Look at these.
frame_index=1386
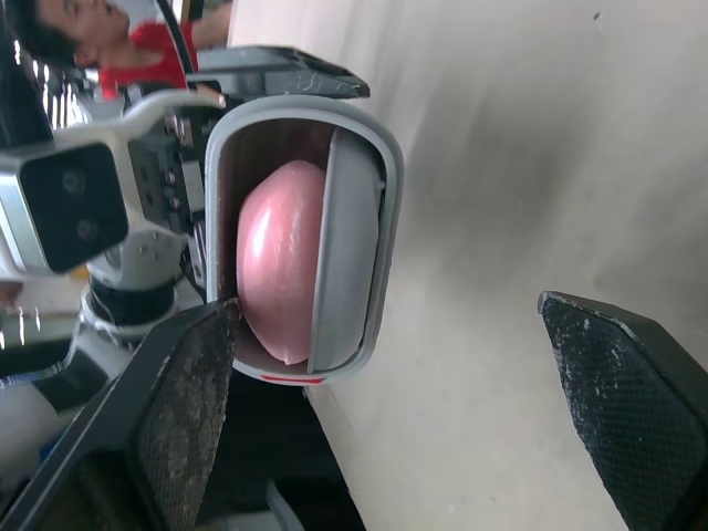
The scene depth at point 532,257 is 15.1 centimetres.
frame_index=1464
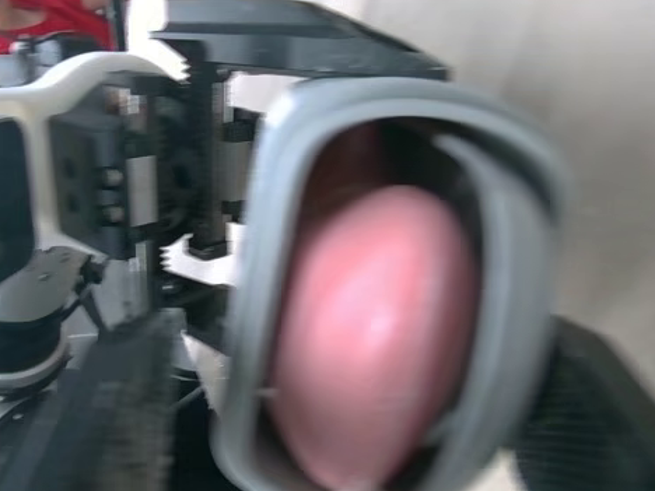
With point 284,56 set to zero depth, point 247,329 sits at -4.3 centimetres.
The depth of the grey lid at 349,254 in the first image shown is 8.9 centimetres.
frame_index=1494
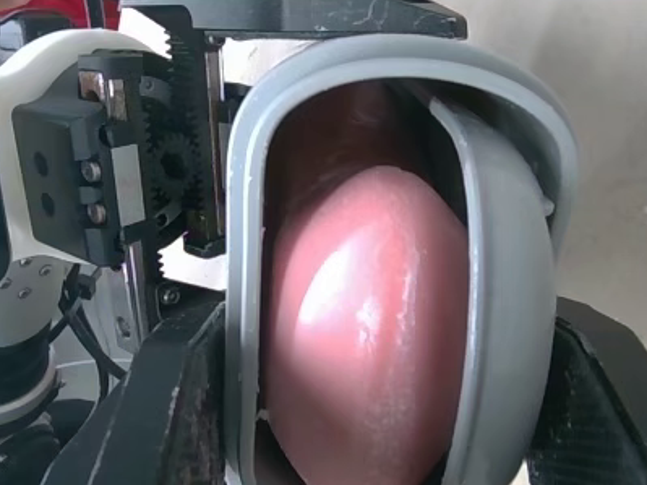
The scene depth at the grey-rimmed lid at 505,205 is 6.4 centimetres.
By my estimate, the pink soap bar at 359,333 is 7.1 centimetres from the camera.
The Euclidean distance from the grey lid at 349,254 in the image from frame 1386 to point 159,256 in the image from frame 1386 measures 23.2 centimetres.
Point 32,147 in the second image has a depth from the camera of 13.1 centimetres.
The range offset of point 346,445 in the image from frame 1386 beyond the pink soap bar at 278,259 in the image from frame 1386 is 19.2 centimetres.
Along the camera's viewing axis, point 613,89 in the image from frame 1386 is 13.0 centimetres out.
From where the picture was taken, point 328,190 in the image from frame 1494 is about 7.0 centimetres away.
